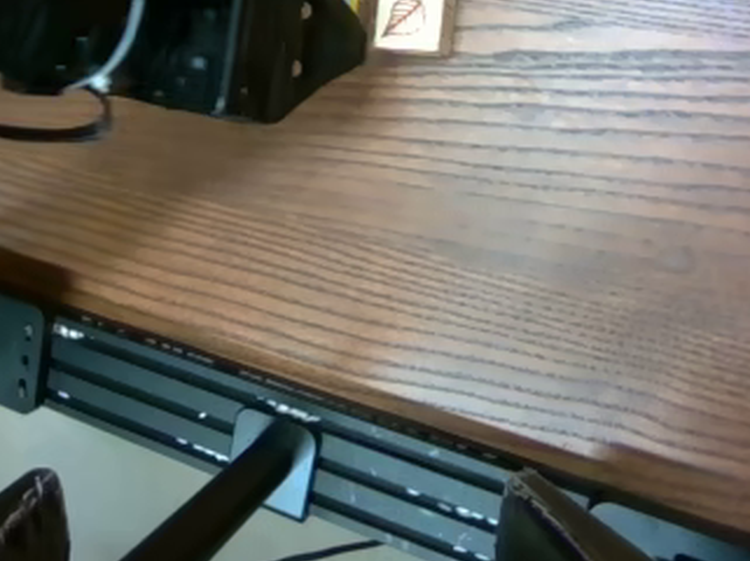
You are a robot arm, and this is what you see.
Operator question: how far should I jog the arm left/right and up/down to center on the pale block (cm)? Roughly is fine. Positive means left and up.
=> (-6, +2)
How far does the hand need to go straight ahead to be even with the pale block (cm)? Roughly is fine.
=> 27
